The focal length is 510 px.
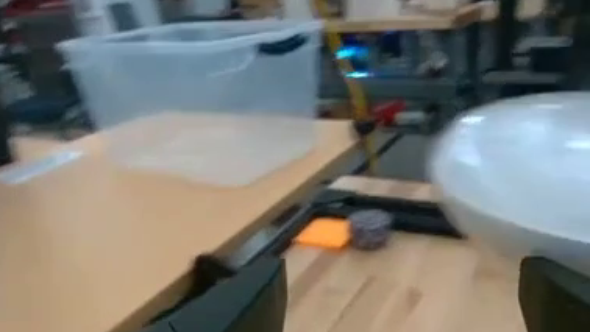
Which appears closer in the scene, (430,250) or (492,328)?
(492,328)

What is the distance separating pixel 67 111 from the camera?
333.0cm

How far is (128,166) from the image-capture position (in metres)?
1.162

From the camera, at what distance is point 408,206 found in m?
0.799

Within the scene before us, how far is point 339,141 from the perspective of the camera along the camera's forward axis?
118.4 cm

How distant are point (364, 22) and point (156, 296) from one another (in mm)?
2207

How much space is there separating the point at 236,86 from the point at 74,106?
2.794 meters

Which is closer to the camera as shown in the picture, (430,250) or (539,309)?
(539,309)

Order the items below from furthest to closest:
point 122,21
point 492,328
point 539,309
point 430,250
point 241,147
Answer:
point 122,21, point 241,147, point 430,250, point 492,328, point 539,309

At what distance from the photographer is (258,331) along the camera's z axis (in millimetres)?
88

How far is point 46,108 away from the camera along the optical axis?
130.61 inches

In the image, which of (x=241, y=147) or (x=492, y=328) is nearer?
(x=492, y=328)

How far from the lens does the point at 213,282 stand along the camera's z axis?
26.66 inches

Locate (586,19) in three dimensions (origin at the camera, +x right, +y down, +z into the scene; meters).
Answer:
(0.123, -0.062, 0.202)

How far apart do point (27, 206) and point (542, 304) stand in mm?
1072

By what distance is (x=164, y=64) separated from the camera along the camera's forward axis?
0.937 meters

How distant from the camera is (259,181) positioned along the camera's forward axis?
997 mm

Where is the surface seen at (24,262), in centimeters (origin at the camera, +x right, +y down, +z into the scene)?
(-39.7, 14.5, 79.3)

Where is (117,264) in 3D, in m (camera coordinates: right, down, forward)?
(-0.249, 0.142, 0.750)

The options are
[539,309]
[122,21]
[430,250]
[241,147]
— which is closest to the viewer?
[539,309]

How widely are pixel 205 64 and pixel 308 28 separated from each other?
22.2cm

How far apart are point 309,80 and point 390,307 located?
0.583 m

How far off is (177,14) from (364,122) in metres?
5.197
